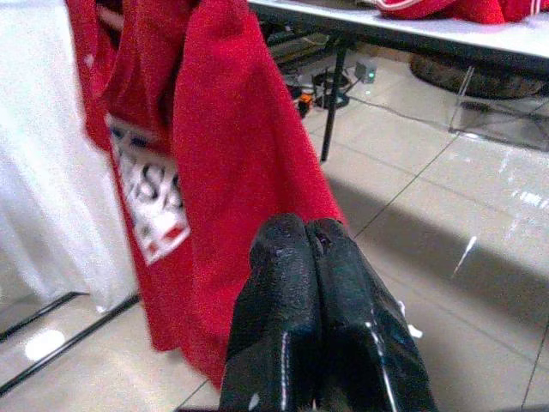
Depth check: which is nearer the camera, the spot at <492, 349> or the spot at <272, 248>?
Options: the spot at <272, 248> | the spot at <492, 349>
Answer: the spot at <272, 248>
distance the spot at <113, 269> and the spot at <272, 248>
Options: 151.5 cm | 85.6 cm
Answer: 85.6 cm
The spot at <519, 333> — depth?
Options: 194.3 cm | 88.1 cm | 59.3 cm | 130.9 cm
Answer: 88.1 cm
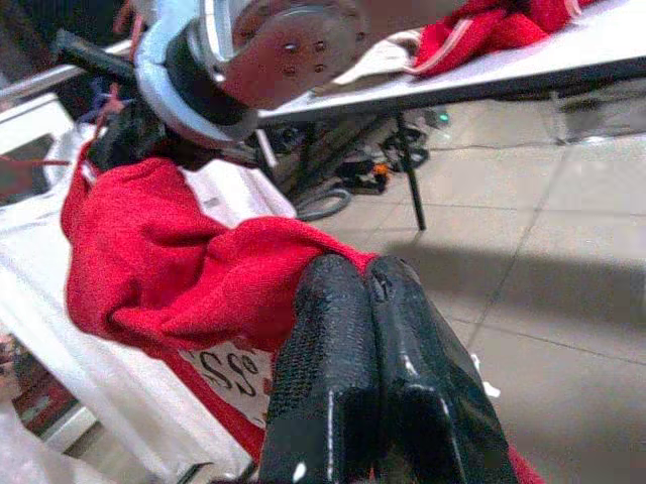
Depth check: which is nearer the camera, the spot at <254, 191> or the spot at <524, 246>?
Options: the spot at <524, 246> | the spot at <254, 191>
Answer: the spot at <254, 191>
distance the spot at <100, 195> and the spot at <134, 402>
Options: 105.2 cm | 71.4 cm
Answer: 71.4 cm
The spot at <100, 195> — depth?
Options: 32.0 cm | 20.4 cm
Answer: 20.4 cm
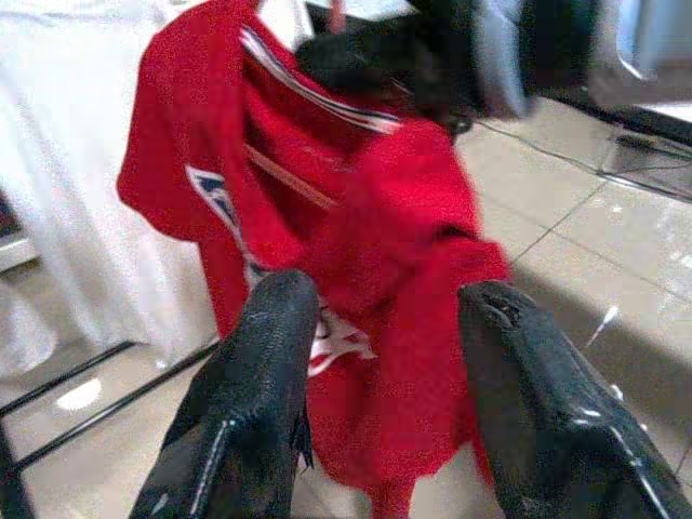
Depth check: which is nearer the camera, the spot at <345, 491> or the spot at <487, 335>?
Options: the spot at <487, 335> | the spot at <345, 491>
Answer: the spot at <487, 335>
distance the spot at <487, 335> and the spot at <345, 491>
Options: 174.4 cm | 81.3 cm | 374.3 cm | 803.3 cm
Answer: 81.3 cm
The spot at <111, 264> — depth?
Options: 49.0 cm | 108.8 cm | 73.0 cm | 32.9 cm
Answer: 73.0 cm
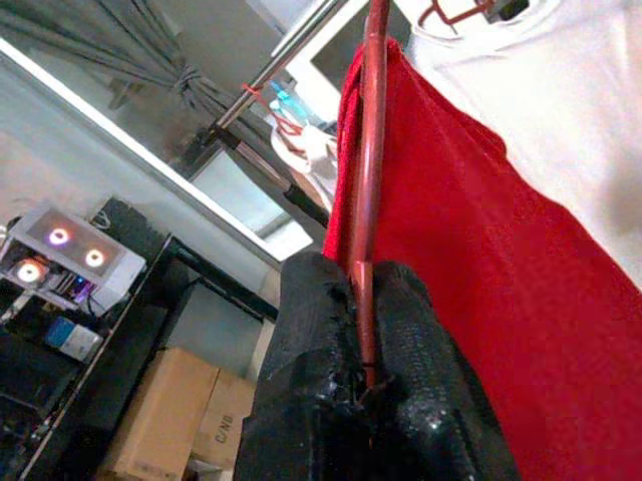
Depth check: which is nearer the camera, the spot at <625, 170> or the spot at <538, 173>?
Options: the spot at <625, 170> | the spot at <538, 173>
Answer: the spot at <625, 170>
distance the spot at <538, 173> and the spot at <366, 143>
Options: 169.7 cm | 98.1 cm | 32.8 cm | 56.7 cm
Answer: 56.7 cm
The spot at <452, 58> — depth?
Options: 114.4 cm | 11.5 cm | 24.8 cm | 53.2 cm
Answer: 53.2 cm
